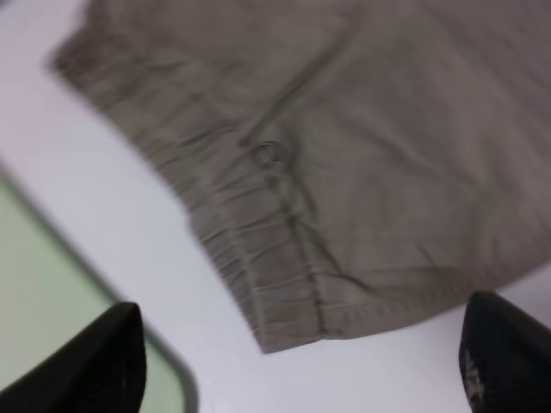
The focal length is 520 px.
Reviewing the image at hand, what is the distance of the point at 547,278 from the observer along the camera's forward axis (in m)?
0.347

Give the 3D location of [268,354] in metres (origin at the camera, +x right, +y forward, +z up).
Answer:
(-0.004, 0.355, -0.102)

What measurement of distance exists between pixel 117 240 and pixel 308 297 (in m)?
0.152

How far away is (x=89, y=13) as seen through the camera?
1.469 feet

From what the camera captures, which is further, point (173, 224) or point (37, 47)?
point (37, 47)

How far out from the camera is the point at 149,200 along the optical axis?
1.317 feet

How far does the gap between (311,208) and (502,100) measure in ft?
0.511

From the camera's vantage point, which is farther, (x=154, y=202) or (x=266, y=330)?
(x=154, y=202)

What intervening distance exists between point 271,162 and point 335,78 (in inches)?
3.15

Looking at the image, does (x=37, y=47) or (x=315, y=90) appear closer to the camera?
(x=315, y=90)

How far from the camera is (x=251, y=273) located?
1.133 feet

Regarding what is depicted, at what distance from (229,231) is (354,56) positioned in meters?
0.156

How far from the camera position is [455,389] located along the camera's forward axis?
0.334 metres

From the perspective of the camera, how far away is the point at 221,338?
363mm

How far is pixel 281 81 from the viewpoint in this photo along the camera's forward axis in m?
0.384

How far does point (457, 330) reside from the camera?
0.345 meters

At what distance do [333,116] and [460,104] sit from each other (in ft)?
0.295

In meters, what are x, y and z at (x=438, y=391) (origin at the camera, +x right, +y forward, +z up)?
(0.104, 0.335, -0.119)

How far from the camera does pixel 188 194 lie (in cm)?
38.5

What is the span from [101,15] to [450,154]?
0.306 metres

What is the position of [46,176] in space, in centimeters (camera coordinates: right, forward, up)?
(-18.1, 41.8, 2.2)
